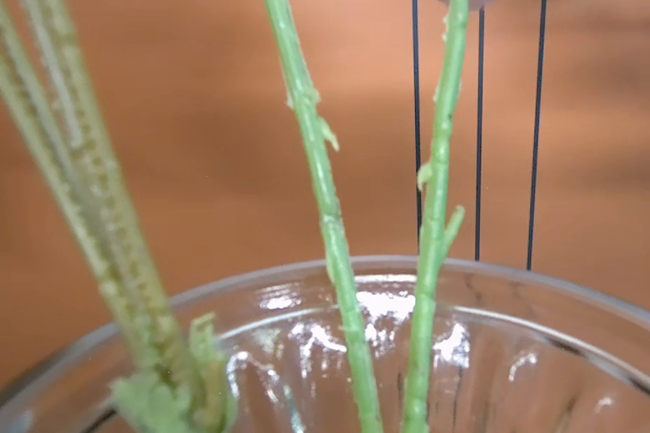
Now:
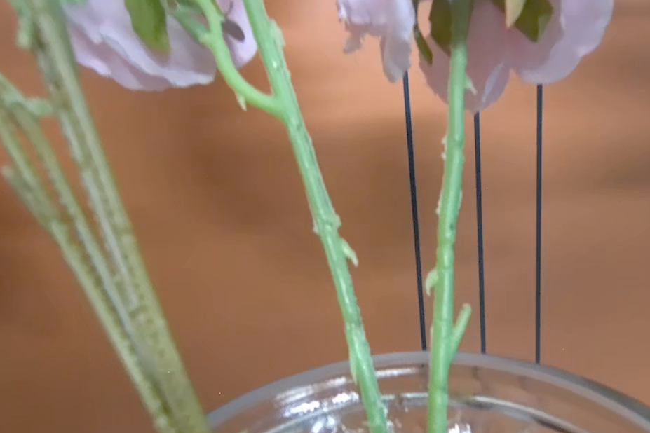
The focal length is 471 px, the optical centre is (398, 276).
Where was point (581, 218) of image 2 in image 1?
[571, 211]
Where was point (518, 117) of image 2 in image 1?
[515, 115]
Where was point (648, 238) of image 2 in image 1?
[631, 232]
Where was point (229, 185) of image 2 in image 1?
[252, 164]
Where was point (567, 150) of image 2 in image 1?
[562, 148]
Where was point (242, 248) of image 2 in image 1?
[261, 223]
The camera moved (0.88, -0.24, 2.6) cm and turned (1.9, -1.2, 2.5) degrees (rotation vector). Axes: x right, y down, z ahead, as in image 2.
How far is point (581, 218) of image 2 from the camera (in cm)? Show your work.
Same point in image 1: (571, 211)
Lens distortion: small
Without the rotation = (571, 211) rotated by (-1.9, 1.2, -2.5) degrees = (579, 219)
Shift in x = 579 − 581 = -2 px, too small to triangulate
Depth ≈ 28.0 cm
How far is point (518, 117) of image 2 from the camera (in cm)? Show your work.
Same point in image 1: (515, 115)
Lens distortion: small, but non-square pixels can throw off triangulation
Depth ≈ 26.0 cm
